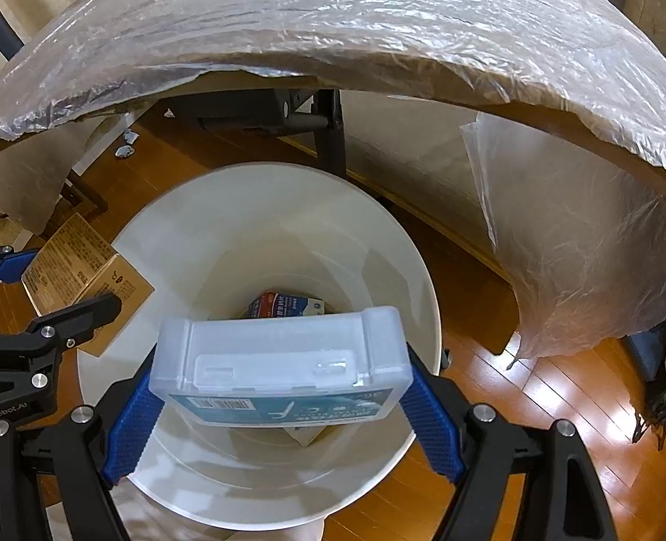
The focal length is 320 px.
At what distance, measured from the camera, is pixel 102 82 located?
0.08 metres

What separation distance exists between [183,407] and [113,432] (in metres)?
0.04

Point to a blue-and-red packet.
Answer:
(283, 305)

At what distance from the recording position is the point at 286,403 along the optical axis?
0.09 meters

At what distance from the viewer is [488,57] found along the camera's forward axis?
0.220ft

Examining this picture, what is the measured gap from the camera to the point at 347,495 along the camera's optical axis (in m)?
0.16

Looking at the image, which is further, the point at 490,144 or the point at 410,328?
the point at 490,144

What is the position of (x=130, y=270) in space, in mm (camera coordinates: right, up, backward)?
(-106, 0, -144)

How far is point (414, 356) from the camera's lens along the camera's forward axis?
4.11 inches

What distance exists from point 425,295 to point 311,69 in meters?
0.16

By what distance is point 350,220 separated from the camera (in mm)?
250

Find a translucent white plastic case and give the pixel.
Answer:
(279, 359)

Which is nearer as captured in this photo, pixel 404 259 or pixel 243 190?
pixel 404 259

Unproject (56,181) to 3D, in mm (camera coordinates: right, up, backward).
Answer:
(-427, 142, -346)

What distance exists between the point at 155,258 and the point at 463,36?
0.29 meters

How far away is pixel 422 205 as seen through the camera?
69.1cm

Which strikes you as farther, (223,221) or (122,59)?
(223,221)

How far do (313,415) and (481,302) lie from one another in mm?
908

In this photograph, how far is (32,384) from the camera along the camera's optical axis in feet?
0.24
